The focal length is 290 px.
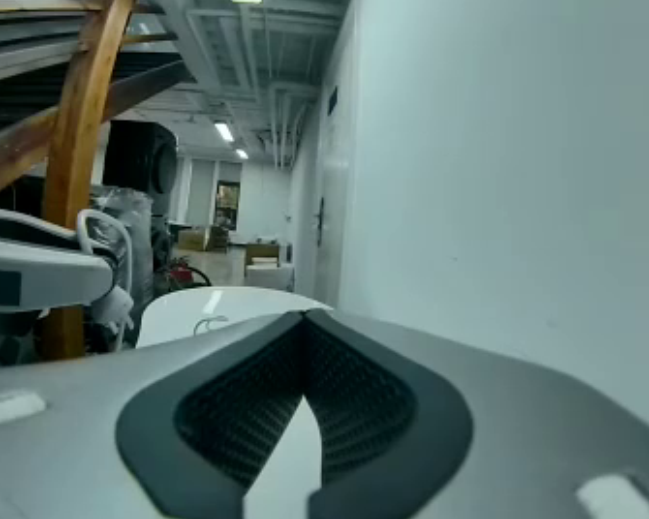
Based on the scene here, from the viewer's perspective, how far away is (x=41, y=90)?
160.2cm

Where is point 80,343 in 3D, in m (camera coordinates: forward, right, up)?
(1.262, -1.195, -0.497)

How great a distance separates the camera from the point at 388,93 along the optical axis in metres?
0.719

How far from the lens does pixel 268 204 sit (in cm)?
392.8

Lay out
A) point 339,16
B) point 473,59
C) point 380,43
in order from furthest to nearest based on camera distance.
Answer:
point 339,16, point 380,43, point 473,59

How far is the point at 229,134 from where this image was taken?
3284 mm

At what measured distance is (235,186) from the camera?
3875 millimetres

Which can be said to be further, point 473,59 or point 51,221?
point 51,221

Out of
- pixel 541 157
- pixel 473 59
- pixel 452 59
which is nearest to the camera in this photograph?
pixel 541 157

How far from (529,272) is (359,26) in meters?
1.168

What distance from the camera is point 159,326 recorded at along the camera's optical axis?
668 millimetres

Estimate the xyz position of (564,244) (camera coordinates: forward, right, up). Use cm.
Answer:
(26.4, 24.7, 0.1)

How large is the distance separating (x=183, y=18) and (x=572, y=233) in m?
2.232

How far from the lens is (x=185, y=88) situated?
8.449 ft

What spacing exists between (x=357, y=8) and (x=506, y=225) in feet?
3.860

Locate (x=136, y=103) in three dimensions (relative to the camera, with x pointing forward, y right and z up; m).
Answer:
(1.478, -1.208, 0.924)

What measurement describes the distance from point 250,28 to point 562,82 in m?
1.936

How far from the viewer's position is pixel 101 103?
0.982m

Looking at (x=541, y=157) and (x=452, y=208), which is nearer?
(x=541, y=157)

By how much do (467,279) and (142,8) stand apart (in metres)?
1.984

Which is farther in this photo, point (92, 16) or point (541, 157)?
point (92, 16)

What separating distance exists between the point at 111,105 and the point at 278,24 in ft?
3.788

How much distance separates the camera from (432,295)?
535 mm
